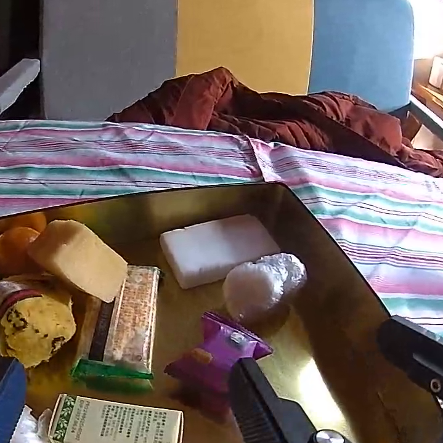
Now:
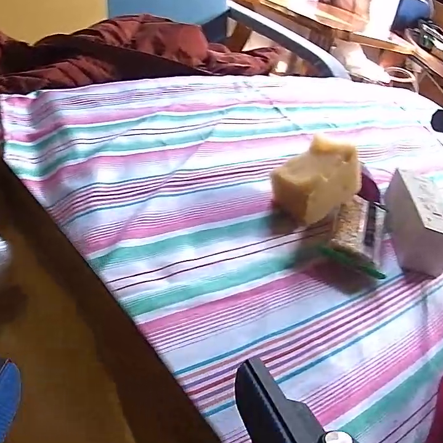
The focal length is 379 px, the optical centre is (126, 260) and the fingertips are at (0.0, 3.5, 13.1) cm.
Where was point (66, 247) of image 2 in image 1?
[356, 282]
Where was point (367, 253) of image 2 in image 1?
out of view
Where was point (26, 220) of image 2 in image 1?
[302, 252]
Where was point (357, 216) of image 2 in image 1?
out of view
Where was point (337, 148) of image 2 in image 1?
out of view
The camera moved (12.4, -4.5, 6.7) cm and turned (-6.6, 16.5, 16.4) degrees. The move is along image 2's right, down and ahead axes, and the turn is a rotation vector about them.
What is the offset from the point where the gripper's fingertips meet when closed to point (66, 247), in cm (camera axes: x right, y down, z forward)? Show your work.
In image 1: (356, 282)
Lens distortion: too large to triangulate
Depth: about 21.8 cm
Right of the camera = (x - centre x) * depth / focal length = (66 - 126) * 21.8 / 379 = -3.5 cm
Down from the camera = (y - centre y) * depth / focal length = (247 - 260) * 21.8 / 379 = -0.7 cm
From the fingertips = (right, down, depth) - fingertips = (-3.5, -0.7, 21.8) - (0.0, 3.5, 13.1) = (-3.5, -4.2, 8.7) cm
Between the fingers? no
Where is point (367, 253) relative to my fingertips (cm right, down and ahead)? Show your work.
In image 1: out of view, so can't triangulate
Depth: about 25.8 cm
Right of the camera: about 19.2 cm
Down from the camera: about -0.6 cm
From the fingertips = (right, down, depth) - fingertips = (19.2, -0.6, 25.8) - (0.0, 3.5, 13.1) = (19.2, -4.1, 12.7) cm
Between the fingers? no
